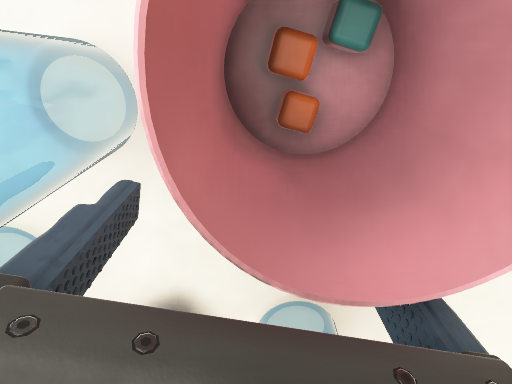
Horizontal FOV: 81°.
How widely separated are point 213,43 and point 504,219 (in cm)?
11.9

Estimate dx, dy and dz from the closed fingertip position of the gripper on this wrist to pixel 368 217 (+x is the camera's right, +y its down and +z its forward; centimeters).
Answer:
(4.6, -0.5, -3.5)

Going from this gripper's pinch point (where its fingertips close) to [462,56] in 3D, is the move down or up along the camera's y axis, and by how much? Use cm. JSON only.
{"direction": "up", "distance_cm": 6.8}

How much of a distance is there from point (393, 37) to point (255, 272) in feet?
0.51

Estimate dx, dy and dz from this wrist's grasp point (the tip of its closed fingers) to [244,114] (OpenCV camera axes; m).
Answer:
(-0.005, -0.061, 0.027)

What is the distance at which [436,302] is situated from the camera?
10.6cm

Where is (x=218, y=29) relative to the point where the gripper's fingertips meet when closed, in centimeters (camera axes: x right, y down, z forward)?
(-1.3, -8.3, -2.7)

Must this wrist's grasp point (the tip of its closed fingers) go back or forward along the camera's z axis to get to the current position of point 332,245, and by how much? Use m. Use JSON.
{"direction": "back", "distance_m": 0.049}

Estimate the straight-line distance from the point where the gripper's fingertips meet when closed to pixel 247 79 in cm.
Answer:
8.2

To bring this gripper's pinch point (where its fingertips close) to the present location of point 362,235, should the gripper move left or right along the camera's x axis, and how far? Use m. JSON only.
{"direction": "right", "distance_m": 0.041}

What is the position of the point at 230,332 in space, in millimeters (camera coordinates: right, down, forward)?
(-5, 28, 60)

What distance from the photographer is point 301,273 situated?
0.09 meters

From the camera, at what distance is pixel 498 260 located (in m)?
0.08

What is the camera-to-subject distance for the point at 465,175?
10.4 centimetres

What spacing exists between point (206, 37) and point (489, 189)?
0.11m

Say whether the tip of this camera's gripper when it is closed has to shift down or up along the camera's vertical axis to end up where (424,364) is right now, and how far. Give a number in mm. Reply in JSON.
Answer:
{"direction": "down", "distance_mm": 21}

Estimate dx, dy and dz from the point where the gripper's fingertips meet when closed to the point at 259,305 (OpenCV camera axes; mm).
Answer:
(5, 80, 99)

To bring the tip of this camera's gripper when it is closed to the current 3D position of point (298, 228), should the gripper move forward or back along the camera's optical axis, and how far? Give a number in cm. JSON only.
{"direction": "back", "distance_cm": 4.4}

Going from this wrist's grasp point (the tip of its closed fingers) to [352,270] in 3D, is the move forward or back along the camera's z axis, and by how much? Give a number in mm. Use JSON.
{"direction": "back", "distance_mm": 60}

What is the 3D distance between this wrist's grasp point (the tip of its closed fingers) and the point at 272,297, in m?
0.12
